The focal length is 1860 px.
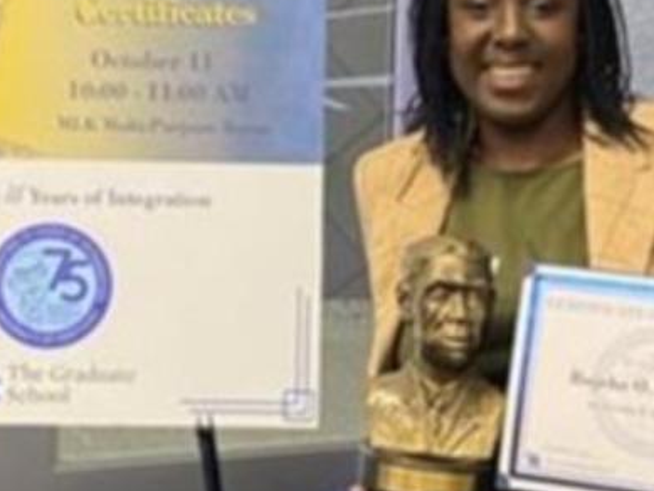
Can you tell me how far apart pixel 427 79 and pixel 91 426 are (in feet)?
2.12

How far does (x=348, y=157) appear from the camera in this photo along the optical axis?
3.57m

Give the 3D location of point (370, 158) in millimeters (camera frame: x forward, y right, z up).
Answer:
(2228, 52, 104)

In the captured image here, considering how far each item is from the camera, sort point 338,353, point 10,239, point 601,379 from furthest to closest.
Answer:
1. point 338,353
2. point 10,239
3. point 601,379

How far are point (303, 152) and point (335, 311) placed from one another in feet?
3.74

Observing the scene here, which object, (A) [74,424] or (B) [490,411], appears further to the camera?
(A) [74,424]

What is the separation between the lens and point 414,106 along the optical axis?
2267 millimetres

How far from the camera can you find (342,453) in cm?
362

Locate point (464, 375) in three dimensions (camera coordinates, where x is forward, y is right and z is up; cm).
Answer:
(196, 14, -14)

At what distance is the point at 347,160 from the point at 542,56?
153cm

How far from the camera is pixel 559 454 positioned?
6.29 ft

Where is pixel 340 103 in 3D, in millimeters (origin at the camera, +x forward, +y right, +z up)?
(3545, 26, 271)

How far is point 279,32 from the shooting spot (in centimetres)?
240

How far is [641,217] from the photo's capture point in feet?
6.58

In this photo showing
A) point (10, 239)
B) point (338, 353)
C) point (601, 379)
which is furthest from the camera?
point (338, 353)

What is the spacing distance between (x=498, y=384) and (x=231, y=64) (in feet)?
2.04

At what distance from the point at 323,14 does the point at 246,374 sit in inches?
18.9

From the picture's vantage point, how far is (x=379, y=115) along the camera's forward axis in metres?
3.58

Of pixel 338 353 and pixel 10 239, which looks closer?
pixel 10 239

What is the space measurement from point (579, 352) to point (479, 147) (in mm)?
341

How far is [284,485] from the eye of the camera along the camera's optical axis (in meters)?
3.56

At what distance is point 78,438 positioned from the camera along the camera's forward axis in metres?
3.38
